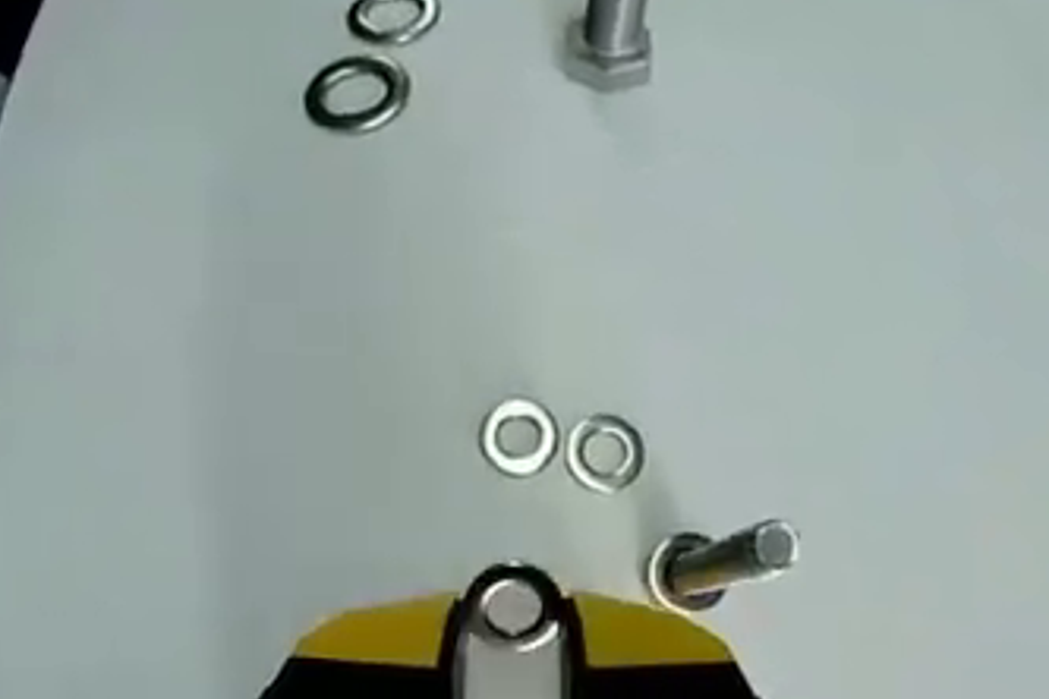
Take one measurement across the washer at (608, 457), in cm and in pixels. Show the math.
Actual size ≈ 2.0 cm
Opposite edges: (576, 425), (632, 480)
Size in pixels = √((632 - 576)² + (480 - 425)²) = 78 px
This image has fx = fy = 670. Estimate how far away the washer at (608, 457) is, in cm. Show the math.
Depth = focal length · actual size / size in pixels = 670 · 2.0 / 78 = 17.2 cm
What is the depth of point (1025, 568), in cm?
13.9
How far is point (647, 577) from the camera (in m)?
0.146
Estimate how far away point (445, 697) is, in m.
0.073
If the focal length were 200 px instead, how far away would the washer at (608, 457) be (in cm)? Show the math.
Depth = focal length · actual size / size in pixels = 200 · 2.0 / 78 = 5.1 cm
